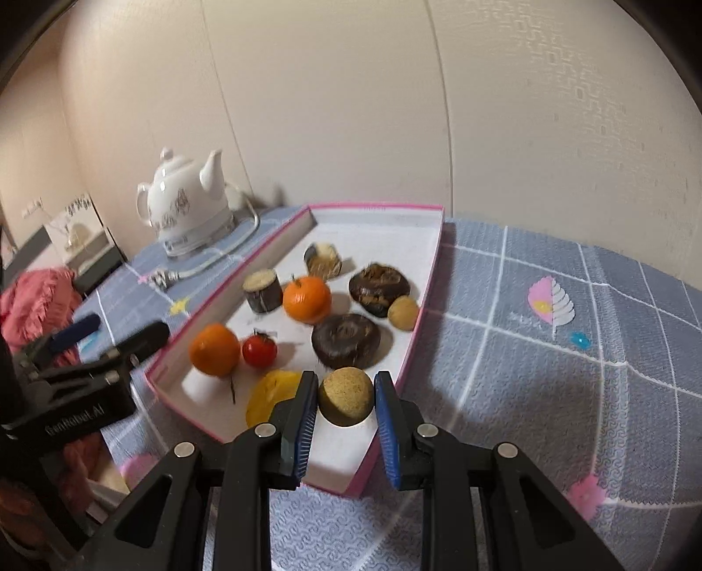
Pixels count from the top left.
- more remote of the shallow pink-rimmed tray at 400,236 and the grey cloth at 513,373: shallow pink-rimmed tray
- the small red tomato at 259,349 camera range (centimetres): 18.4
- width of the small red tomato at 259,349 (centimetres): 2.6
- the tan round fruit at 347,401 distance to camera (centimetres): 10.6
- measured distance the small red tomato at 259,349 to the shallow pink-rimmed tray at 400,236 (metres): 0.206
